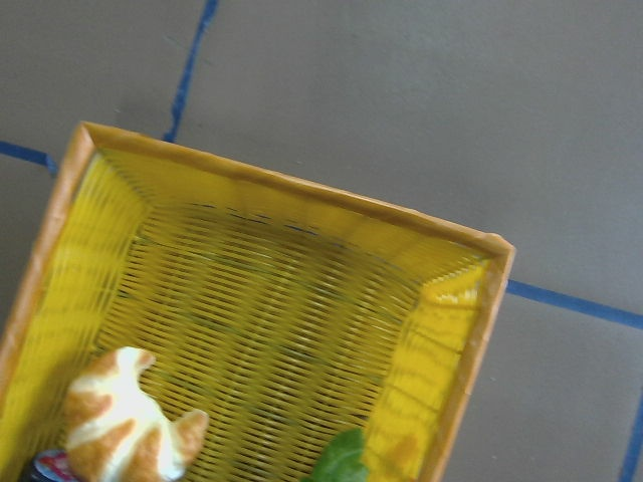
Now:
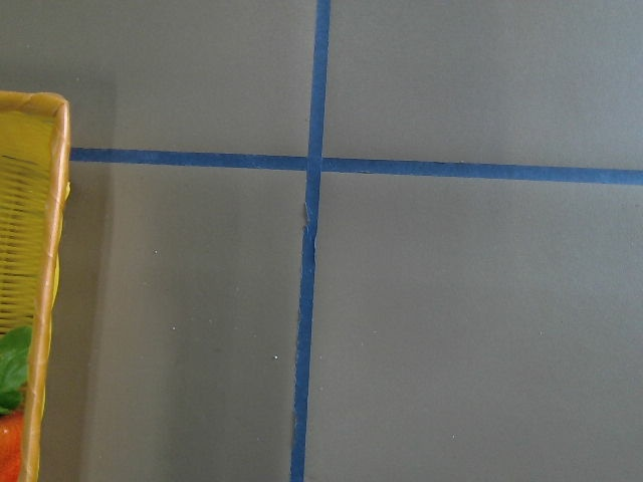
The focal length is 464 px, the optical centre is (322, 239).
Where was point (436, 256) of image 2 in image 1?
out of view
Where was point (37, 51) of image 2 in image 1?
[414, 155]
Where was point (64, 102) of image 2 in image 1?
[511, 248]
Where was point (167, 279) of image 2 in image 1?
[500, 409]
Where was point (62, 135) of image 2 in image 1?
[502, 277]
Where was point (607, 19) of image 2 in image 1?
out of view
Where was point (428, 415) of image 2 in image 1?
out of view
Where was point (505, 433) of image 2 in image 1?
out of view
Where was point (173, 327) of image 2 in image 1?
[496, 457]
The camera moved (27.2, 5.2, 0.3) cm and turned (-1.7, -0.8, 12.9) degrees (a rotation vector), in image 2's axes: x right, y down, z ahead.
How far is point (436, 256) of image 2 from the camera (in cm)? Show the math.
Same point in image 1: out of view, so can't triangulate
Depth by eye ≈ 32.9 cm
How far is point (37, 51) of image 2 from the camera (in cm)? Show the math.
Same point in image 1: (414, 155)
Lens distortion: small
With the camera's turn undone = (414, 155) rotated by (1.7, 0.8, -12.9) degrees = (398, 121)
Parallax in x = 398 - 37 = 361 px
Pixels from centre = 398 - 322 = 76 px
Depth = (focal length × move right - pixels from centre × move ahead) / parallax = (464 × 27.2 - 76 × 0.3) / 361 = (12620.8 - 22.8) / 361 = 12598 / 361 = 34.9 cm
